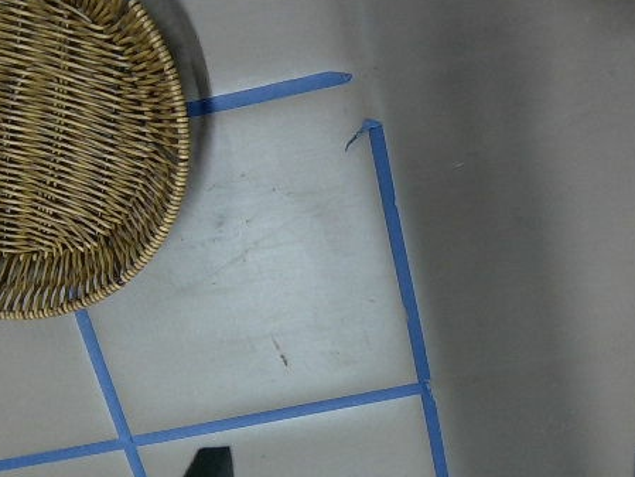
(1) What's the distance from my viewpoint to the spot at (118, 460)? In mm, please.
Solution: 541 millimetres
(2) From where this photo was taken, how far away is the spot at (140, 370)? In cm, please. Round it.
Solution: 51 centimetres
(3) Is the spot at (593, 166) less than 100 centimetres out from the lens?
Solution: yes
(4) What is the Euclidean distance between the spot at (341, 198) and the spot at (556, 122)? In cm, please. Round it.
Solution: 15 centimetres
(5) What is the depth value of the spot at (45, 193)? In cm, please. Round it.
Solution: 47 centimetres
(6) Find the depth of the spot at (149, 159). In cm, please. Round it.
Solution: 45 centimetres
